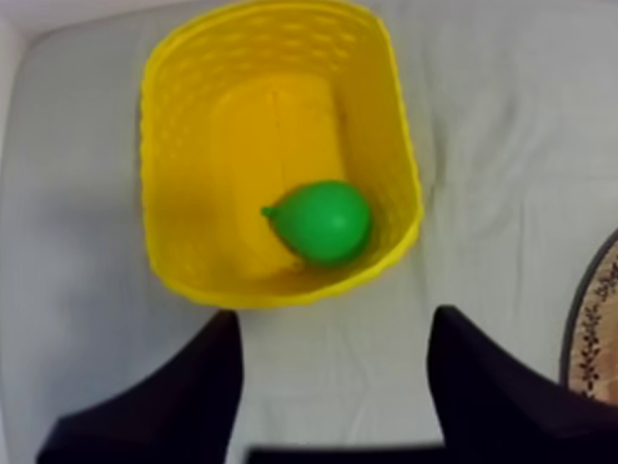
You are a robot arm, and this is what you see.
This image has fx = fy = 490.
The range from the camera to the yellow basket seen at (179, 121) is 38.8 cm.
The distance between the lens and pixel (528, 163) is 43.0 cm.
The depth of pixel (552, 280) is 41.2 cm.
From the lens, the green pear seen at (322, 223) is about 37.7 cm away.
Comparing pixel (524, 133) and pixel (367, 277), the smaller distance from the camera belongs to pixel (367, 277).
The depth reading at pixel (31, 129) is 46.4 cm.
